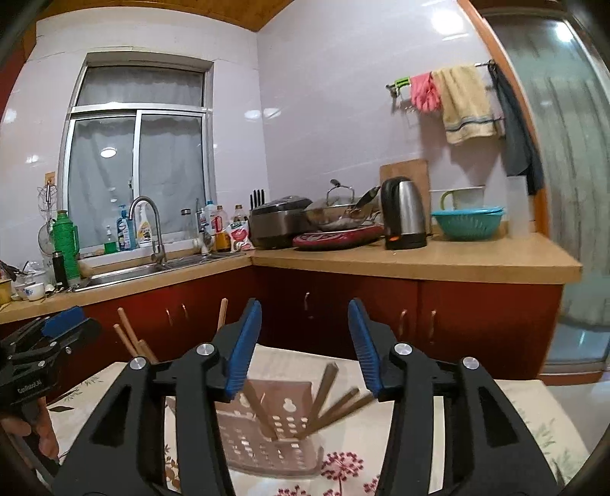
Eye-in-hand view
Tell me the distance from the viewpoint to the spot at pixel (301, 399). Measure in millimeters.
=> 226mm.
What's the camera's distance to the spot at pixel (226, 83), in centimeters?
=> 146.6cm.
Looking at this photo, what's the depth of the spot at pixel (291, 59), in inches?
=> 54.2in.
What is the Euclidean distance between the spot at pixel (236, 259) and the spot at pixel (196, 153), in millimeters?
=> 1073mm.
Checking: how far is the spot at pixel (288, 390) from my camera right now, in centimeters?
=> 23.2cm.
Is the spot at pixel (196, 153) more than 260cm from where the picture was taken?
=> Nope.
